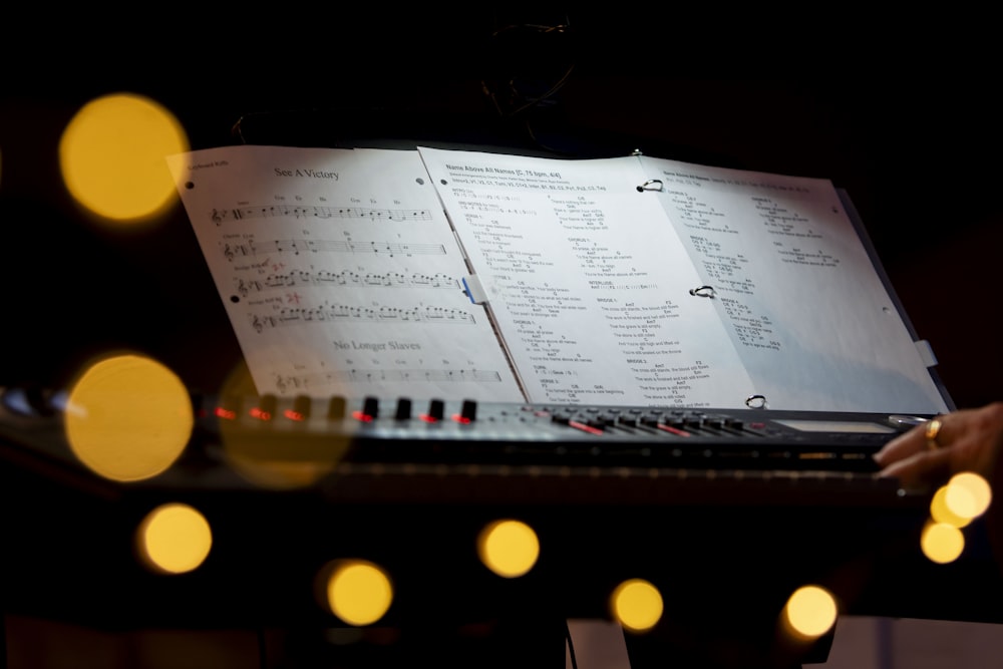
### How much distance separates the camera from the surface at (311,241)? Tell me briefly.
About 4.1 feet from the camera.

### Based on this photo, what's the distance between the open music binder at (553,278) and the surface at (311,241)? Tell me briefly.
Straight line: 0.7 feet.

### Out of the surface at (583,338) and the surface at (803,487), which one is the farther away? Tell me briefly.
The surface at (583,338) is further away.

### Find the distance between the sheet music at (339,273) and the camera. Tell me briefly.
4.0 feet, roughly.

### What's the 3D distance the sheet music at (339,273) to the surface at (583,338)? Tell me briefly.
The distance is about 0.7 feet.

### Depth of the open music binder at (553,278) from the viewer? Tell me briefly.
Somewhere near 4.3 feet.

